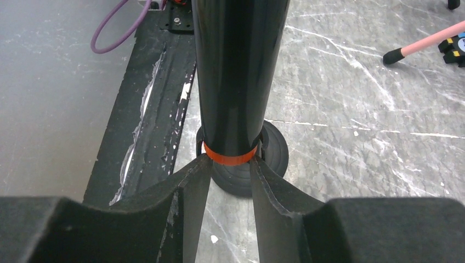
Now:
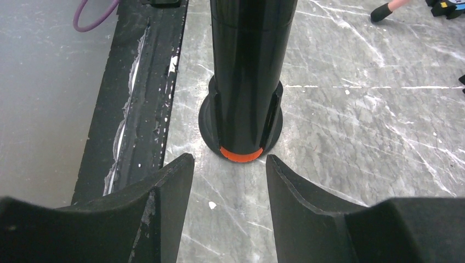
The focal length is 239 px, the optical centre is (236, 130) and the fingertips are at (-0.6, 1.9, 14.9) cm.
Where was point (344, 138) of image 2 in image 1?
[350, 181]
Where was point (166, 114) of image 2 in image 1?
[175, 141]
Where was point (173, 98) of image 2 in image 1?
[183, 125]
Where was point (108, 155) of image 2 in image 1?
[115, 179]
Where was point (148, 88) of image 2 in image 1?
[159, 113]
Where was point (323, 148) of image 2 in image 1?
[328, 190]
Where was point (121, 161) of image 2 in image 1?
[127, 186]
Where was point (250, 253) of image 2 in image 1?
out of view
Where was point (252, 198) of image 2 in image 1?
[254, 235]
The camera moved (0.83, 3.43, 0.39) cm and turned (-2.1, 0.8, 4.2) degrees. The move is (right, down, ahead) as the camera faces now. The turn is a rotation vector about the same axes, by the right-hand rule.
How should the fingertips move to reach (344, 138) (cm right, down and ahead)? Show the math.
Match in image 1: (350, 181)
Lens distortion: small
Without the rotation = (350, 181) rotated by (2.1, -0.8, -4.2) degrees = (348, 163)
Disparity in y = 163 - 138 = 25 px
Pixels from centre = 163 - 130 = 33 px
Depth = (focal length * move down - pixels from centre * move ahead) / disparity = (239 * 3.43 - 33 * 0.39) / 25 = (819.77 - 12.87) / 25 = 806.9 / 25 = 32.3 cm
Right of the camera = (x - centre x) * depth / focal length = (344 - 236) * 32.3 / 239 = 14.6 cm
Down from the camera = (y - centre y) * depth / focal length = (138 - 130) * 32.3 / 239 = 1.1 cm
From the fingertips = (right, down, depth) - fingertips = (14.6, 1.1, 32.3) - (-0.6, 1.9, 14.9) = (15.2, -0.8, 17.4) cm
Between the fingers? no
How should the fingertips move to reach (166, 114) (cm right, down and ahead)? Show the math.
Match in image 1: (175, 141)
Lens distortion: small
Without the rotation = (175, 141) rotated by (2.1, -0.8, -4.2) degrees = (172, 137)
Disparity in y = 137 - 114 = 23 px
Pixels from centre = 137 - 130 = 7 px
Depth = (focal length * move down - pixels from centre * move ahead) / disparity = (239 * 3.43 - 7 * 0.39) / 23 = (819.77 - 2.73) / 23 = 817.04 / 23 = 35.5 cm
Right of the camera = (x - centre x) * depth / focal length = (166 - 236) * 35.5 / 239 = -10.4 cm
Down from the camera = (y - centre y) * depth / focal length = (114 - 130) * 35.5 / 239 = -2.4 cm
From the fingertips = (right, down, depth) - fingertips = (-10.4, -2.4, 35.5) - (-0.6, 1.9, 14.9) = (-9.8, -4.3, 20.6) cm
Between the fingers? no
